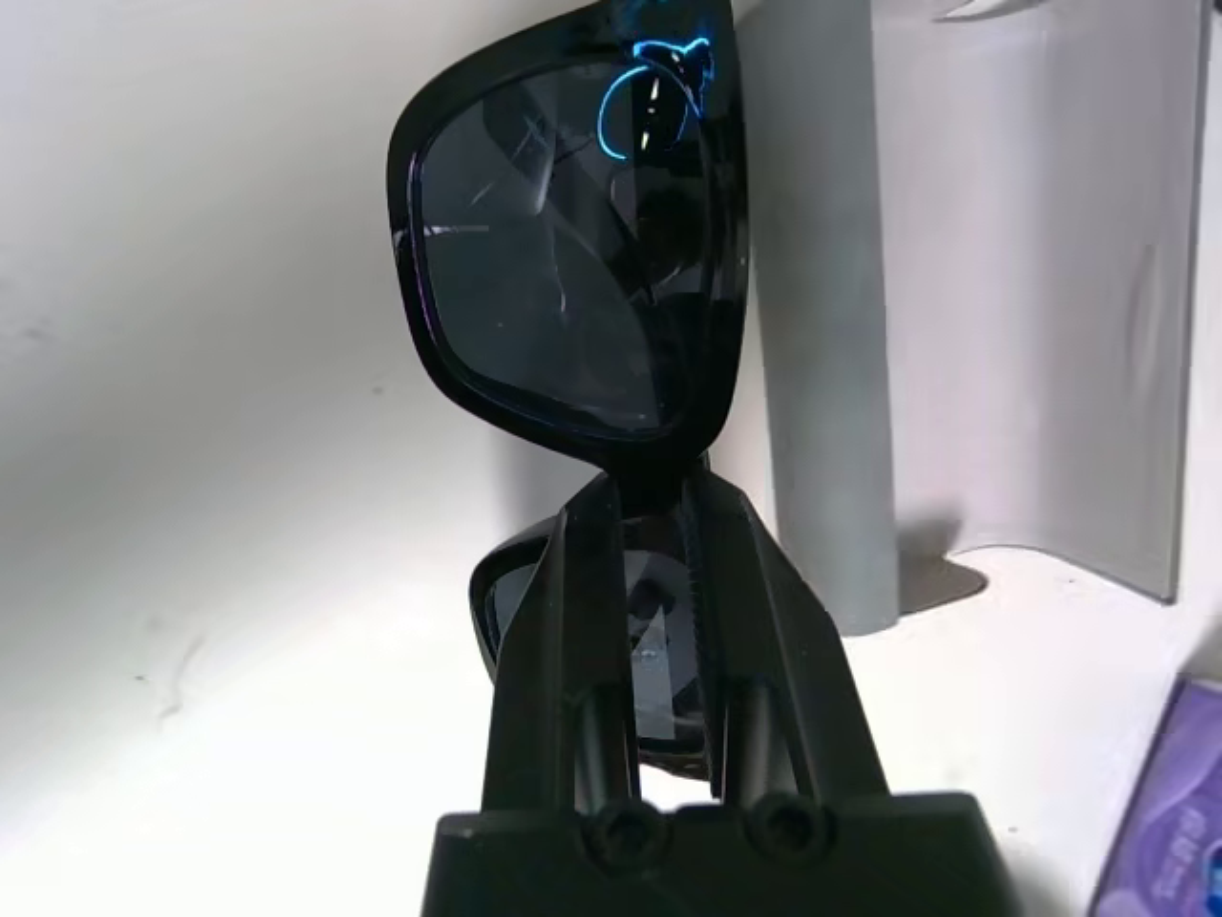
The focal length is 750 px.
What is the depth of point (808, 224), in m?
0.179
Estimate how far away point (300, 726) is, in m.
0.185
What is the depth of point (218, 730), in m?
0.179
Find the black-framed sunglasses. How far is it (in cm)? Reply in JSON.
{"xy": [573, 247], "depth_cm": 11.9}
